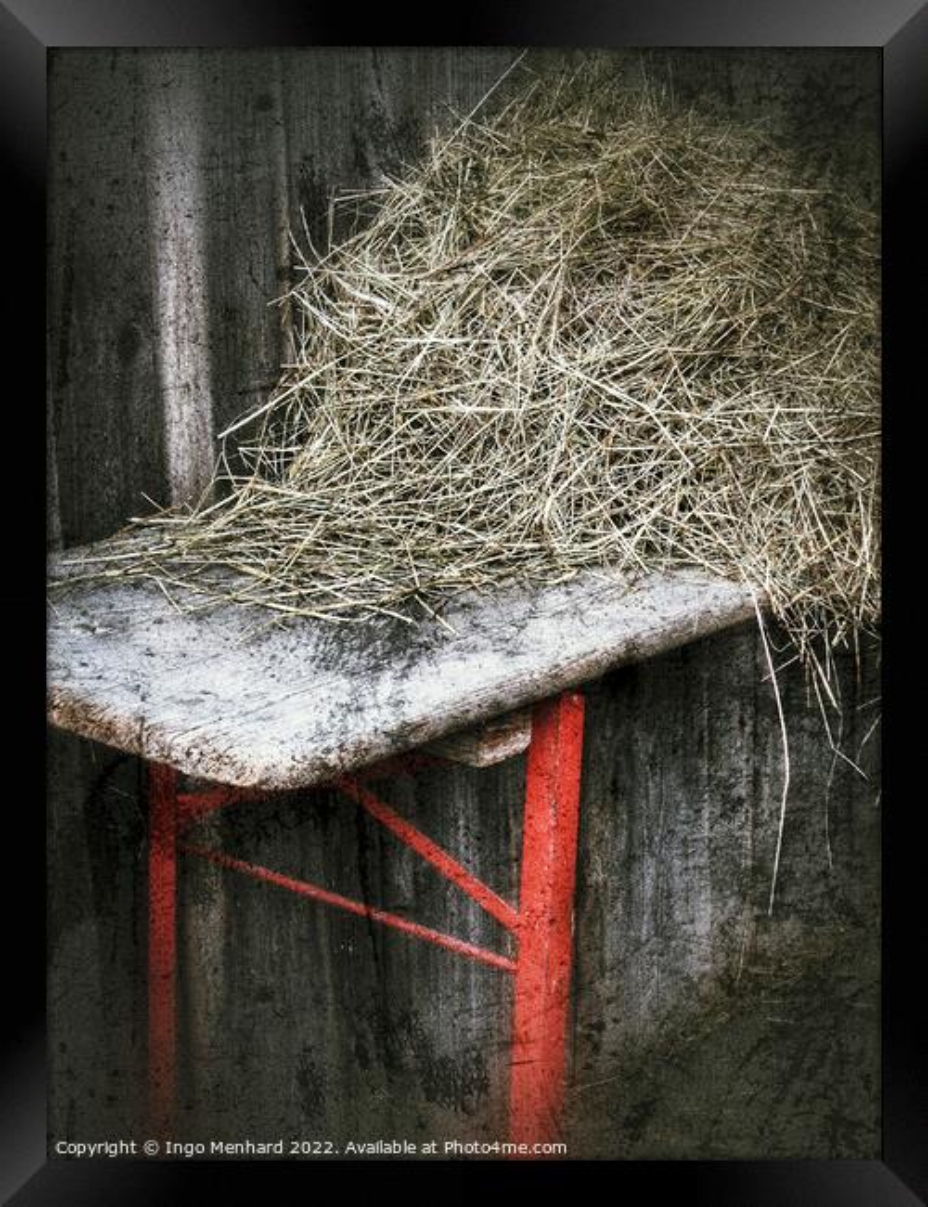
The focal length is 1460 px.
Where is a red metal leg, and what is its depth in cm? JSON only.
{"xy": [546, 923], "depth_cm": 81.7}
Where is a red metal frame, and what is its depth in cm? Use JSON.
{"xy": [524, 923], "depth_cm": 81.9}
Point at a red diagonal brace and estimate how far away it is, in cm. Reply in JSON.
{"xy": [353, 907], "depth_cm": 90.4}
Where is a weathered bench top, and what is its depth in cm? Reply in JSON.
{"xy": [344, 669], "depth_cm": 73.9}
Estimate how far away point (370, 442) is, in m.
0.90
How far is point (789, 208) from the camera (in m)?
0.91
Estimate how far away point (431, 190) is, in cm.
92.1
